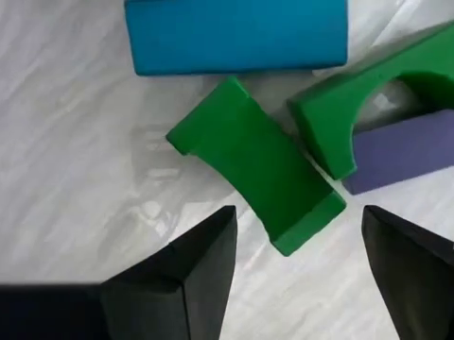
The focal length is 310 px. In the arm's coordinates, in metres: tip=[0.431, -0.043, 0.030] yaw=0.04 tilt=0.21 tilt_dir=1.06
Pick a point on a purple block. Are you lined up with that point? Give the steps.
Purple block: pixel (440, 140)
Spot straight below the gripper: (292, 214)
Gap right in the picture ≈ 0.062 m
Gap up in the picture ≈ 0.028 m
Picture right, in the arm's axes = (cos(yaw), sin(yaw)) = (cos(0.04), sin(0.04)) = (0.999, 0.040)
Picture up, in the arm's axes = (-sin(yaw), cos(yaw)) = (-0.040, 0.999)
Move = gap right · picture right + gap up · picture up = 0.062 · (0.999, 0.040) + 0.028 · (-0.040, 0.999) = (0.061, 0.030) m
Goal = tip + move = (0.431, -0.043) + (0.061, 0.030) = (0.492, -0.013) m
Length of the move = √(0.061² + 0.030²) = 0.068 m
Lined up (within 0.02 m)? 0.068 ≥ 0.02, so no
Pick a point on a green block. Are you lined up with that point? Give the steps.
Green block: pixel (227, 132)
Spot straight below the gripper: (292, 214)
Gap right in the picture ≈ -0.025 m
Gap up in the picture ≈ 0.031 m
Picture right, in the arm's axes = (cos(yaw), sin(yaw)) = (cos(0.04), sin(0.04)) = (0.999, 0.040)
Picture up, in the arm's axes = (-sin(yaw), cos(yaw)) = (-0.040, 0.999)
Move = gap right · picture right + gap up · picture up = -0.025 · (0.999, 0.040) + 0.031 · (-0.040, 0.999) = (-0.026, 0.030) m
Goal = tip + move = (0.431, -0.043) + (-0.026, 0.030) = (0.405, -0.013) m
Length of the move = √((-0.026)² + 0.030²) = 0.040 m
Lined up (within 0.02 m)? 0.040 ≥ 0.02, so no
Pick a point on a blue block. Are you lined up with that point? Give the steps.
Blue block: pixel (194, 36)
Spot straight below the gripper: (292, 214)
Gap right in the picture ≈ -0.035 m
Gap up in the picture ≈ 0.063 m
Picture right, in the arm's axes = (cos(yaw), sin(yaw)) = (cos(0.04), sin(0.04)) = (0.999, 0.040)
Picture up, in the arm's axes = (-sin(yaw), cos(yaw)) = (-0.040, 0.999)
Move = gap right · picture right + gap up · picture up = -0.035 · (0.999, 0.040) + 0.063 · (-0.040, 0.999) = (-0.037, 0.062) m
Goal = tip + move = (0.431, -0.043) + (-0.037, 0.062) = (0.394, 0.019) m
Length of the move = √((-0.037)² + 0.062²) = 0.072 m
Lined up (within 0.02 m)? 0.072 ≥ 0.02, so no
